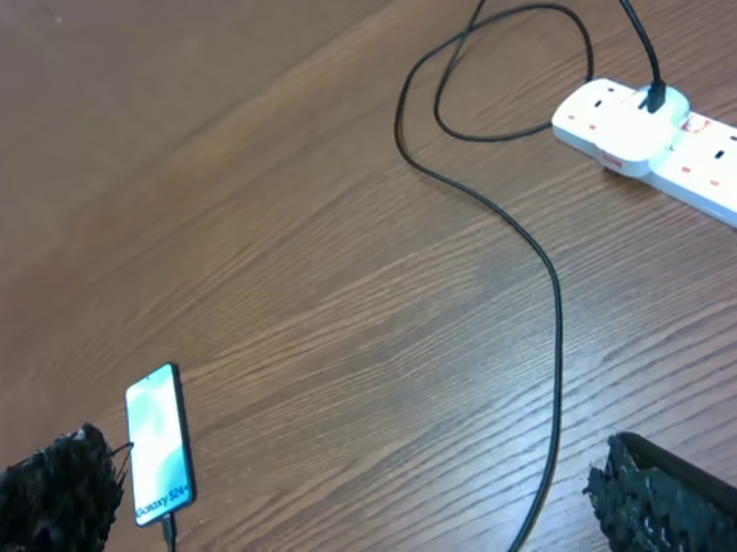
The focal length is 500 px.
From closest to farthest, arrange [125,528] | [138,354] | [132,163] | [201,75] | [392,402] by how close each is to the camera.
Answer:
[392,402], [125,528], [138,354], [201,75], [132,163]

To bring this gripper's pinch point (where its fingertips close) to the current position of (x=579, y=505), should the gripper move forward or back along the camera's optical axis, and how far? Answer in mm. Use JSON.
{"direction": "forward", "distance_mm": 257}

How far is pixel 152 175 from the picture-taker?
0.756 metres

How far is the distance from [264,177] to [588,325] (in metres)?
0.427

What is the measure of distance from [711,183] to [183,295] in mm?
554

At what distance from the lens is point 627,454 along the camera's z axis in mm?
88

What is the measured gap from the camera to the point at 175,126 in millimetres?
739

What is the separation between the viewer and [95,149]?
732 millimetres

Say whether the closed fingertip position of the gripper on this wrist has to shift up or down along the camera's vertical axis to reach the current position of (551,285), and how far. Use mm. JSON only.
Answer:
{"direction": "up", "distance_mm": 26}

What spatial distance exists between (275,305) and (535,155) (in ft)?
1.012

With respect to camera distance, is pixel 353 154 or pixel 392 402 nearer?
pixel 392 402

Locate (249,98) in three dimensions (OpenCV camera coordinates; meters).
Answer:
(-0.173, -0.258, 0.722)

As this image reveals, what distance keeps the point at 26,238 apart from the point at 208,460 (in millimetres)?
580

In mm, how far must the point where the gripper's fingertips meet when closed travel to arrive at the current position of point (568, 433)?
327

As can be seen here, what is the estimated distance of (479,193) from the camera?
1.596 ft

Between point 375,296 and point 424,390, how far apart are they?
10.8 centimetres

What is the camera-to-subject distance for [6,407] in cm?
68.8

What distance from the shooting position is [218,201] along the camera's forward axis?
26.01 inches

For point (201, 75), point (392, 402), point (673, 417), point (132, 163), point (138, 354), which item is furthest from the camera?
point (132, 163)

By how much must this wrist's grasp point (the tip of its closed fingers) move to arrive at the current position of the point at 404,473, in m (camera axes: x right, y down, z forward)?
(0.031, 0.130, 0.320)

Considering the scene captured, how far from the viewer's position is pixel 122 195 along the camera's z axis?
0.773 meters

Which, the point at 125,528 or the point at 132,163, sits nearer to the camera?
the point at 125,528

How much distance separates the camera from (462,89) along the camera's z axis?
55.2cm

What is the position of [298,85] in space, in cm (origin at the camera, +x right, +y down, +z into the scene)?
(-9.7, -26.5, 68.6)

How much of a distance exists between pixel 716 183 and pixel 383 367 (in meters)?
0.304

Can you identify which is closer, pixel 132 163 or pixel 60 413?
pixel 60 413

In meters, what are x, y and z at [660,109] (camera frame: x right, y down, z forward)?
(0.223, -0.127, 0.378)
